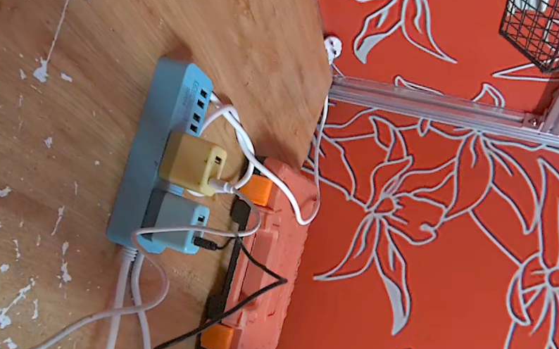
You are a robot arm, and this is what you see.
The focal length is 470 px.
Operator: The point at (x=174, y=165) or the point at (x=557, y=317): which one is farther away from the camera?
Robot: The point at (x=557, y=317).
Operator: At what distance from the camera does the point at (x=512, y=231) appear? Round it.
Robot: 83 centimetres.
Operator: What is the distance between the camera and the point at (x=482, y=306)? Round it.
Robot: 79 centimetres.
Operator: Quick one: the point at (x=223, y=19) or the point at (x=398, y=97), which is farther out from the camera?
Robot: The point at (x=398, y=97).
Operator: Is the point at (x=47, y=188) less than 20 centimetres out from the lens?
Robot: No.
